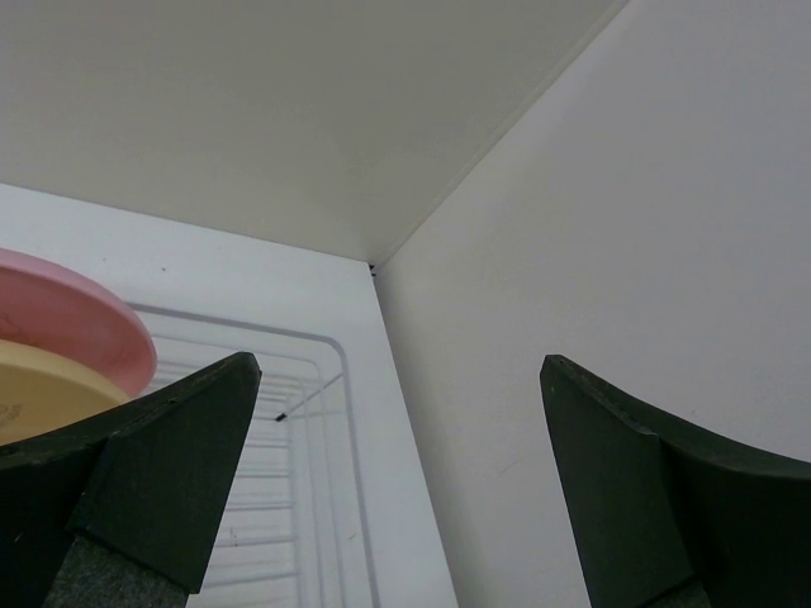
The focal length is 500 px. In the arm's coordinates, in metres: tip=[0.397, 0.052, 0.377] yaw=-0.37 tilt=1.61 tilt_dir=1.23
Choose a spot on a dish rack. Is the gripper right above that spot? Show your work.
Dish rack: at (292, 547)
Going straight down, the gripper lands at: (149, 596)
Gap right in the picture ≈ 0.107 m
Gap up in the picture ≈ 0.053 m
Picture right, in the arm's axes = (cos(yaw), sin(yaw)) = (cos(-0.37), sin(-0.37)) = (0.932, -0.362)
Picture up, in the arm's axes = (-sin(yaw), cos(yaw)) = (0.362, 0.932)
Move = gap right * picture right + gap up * picture up = 0.107 * (0.932, -0.362) + 0.053 * (0.362, 0.932) = (0.119, 0.011) m
Goal = tip + move = (0.397, 0.052) + (0.119, 0.011) = (0.516, 0.063) m
Length of the move = sqrt(0.119^2 + 0.011^2) = 0.120 m
Lined up (within 0.02 m)? 0.120 >= 0.02, so no
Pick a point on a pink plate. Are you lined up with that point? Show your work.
Pink plate: at (55, 310)
Going straight down, the gripper lands at: (149, 596)
Gap right in the picture ≈ -0.123 m
Gap up in the picture ≈ 0.101 m
Picture right, in the arm's axes = (cos(yaw), sin(yaw)) = (cos(-0.37), sin(-0.37)) = (0.932, -0.362)
Picture up, in the arm's axes = (-sin(yaw), cos(yaw)) = (0.362, 0.932)
Move = gap right * picture right + gap up * picture up = -0.123 * (0.932, -0.362) + 0.101 * (0.362, 0.932) = (-0.078, 0.139) m
Goal = tip + move = (0.397, 0.052) + (-0.078, 0.139) = (0.319, 0.191) m
Length of the move = sqrt((-0.078)^2 + 0.139^2) = 0.159 m
Lined up (within 0.02 m)? 0.159 >= 0.02, so no
